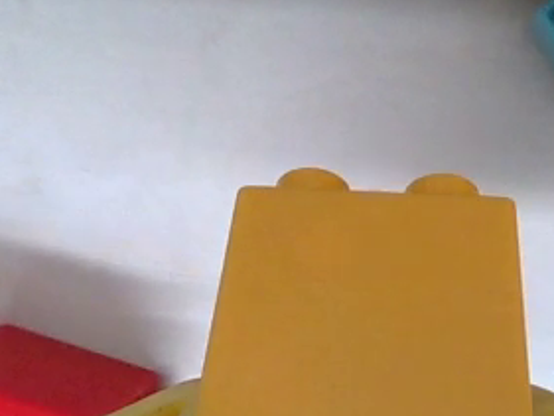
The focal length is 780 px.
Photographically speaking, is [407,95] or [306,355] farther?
[407,95]

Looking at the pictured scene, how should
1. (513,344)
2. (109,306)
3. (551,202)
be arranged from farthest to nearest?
(109,306) > (551,202) > (513,344)

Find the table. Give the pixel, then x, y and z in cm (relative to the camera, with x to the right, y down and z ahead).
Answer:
(26, 56), at (-5.5, -3.4, 17.6)

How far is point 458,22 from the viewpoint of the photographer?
0.506 ft

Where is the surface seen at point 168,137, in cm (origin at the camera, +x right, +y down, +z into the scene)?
(-2.3, -1.6, 17.1)

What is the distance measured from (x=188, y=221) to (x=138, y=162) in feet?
0.055

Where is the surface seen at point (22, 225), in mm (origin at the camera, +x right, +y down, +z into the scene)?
(-56, 4, 180)

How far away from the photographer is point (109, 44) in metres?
0.171

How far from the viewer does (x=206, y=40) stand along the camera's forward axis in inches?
6.55

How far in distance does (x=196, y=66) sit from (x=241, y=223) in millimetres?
88

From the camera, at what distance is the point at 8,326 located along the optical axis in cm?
18.3

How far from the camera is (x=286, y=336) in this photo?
0.255 ft

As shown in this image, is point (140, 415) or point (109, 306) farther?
point (109, 306)

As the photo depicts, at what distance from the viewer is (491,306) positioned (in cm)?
7.8

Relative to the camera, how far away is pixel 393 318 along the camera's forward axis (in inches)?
3.06

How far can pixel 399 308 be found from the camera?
0.257 feet

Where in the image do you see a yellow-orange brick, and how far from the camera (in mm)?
[369,322], 78 mm

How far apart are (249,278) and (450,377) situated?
23 millimetres

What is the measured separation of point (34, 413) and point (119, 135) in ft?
0.194
